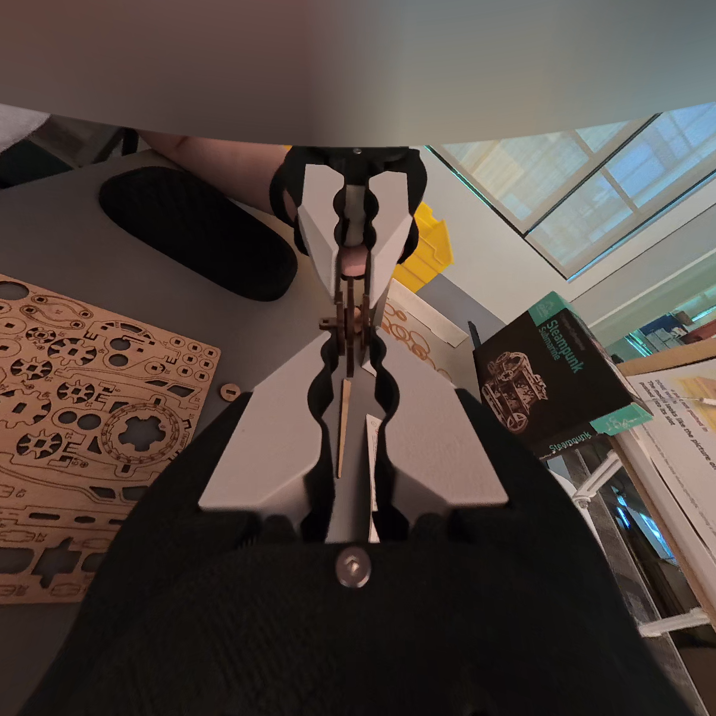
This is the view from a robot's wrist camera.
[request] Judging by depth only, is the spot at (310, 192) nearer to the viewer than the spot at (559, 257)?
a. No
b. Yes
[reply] b
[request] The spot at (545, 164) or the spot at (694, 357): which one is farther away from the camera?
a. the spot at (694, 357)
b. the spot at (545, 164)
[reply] b
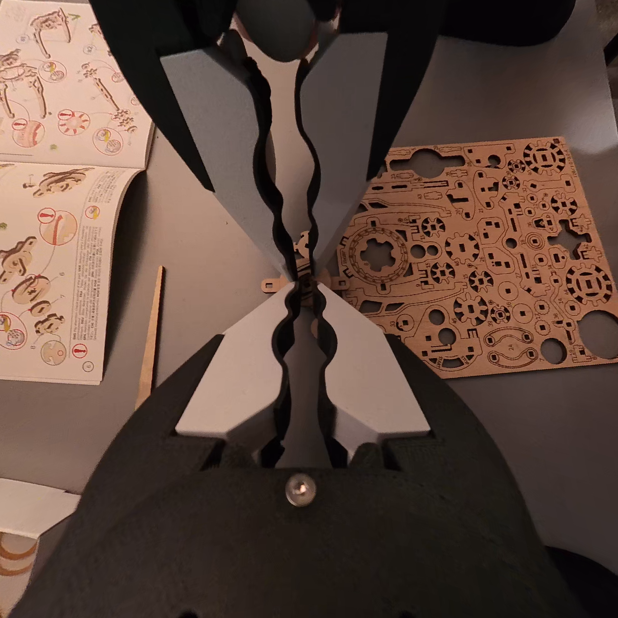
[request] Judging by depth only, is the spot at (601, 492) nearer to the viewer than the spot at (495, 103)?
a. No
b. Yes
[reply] b
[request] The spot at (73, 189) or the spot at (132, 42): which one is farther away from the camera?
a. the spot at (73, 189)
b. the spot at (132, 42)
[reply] a
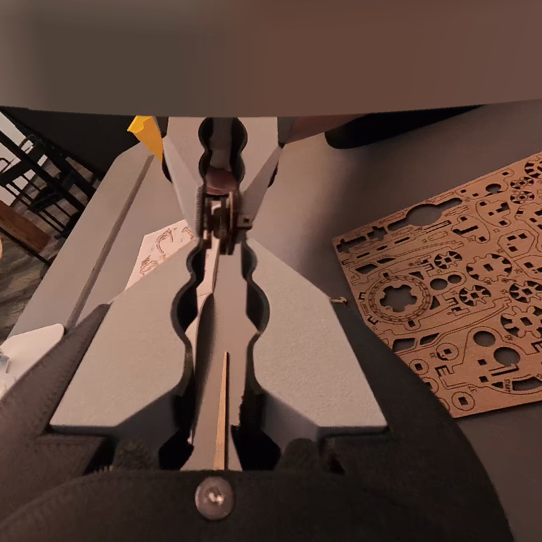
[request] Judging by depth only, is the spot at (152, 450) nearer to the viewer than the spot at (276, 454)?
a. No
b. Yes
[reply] b
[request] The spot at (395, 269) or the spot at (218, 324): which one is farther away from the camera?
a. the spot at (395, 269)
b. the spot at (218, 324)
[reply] b
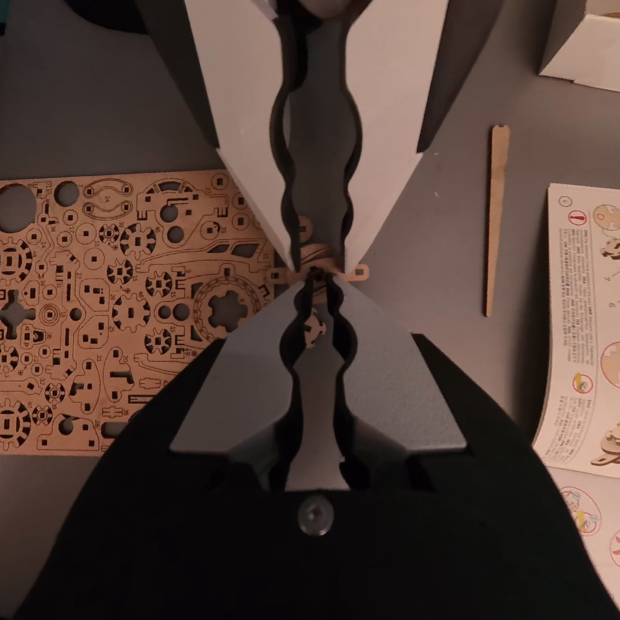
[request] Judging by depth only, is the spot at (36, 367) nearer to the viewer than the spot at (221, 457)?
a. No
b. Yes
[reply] a
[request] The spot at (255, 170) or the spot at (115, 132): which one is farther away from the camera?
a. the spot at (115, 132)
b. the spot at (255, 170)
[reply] a
